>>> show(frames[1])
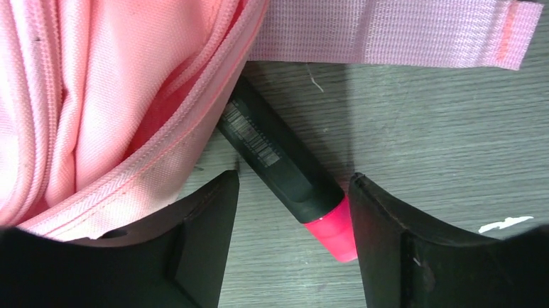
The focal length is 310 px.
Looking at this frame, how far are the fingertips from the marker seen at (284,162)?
around 1.7 centimetres
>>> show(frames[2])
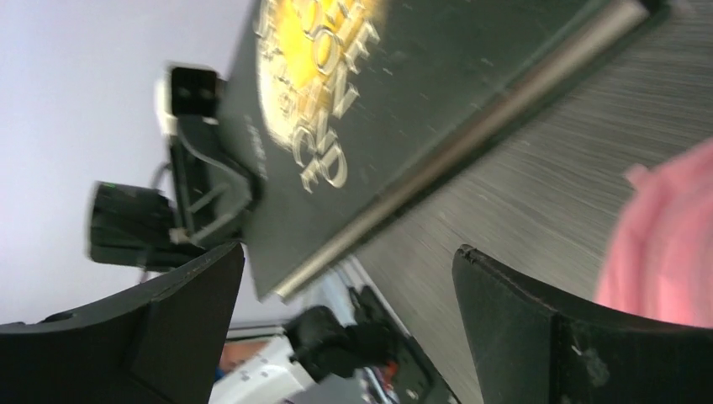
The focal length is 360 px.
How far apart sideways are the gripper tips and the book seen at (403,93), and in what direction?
1.9 centimetres to the right
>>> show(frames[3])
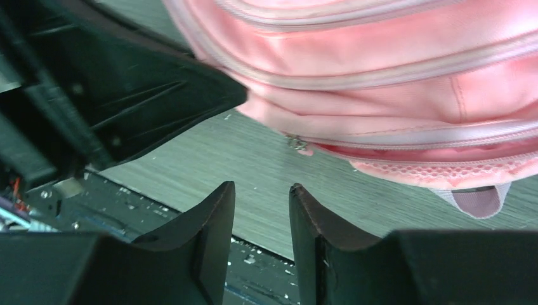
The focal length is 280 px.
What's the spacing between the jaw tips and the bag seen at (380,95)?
around 7.9 centimetres
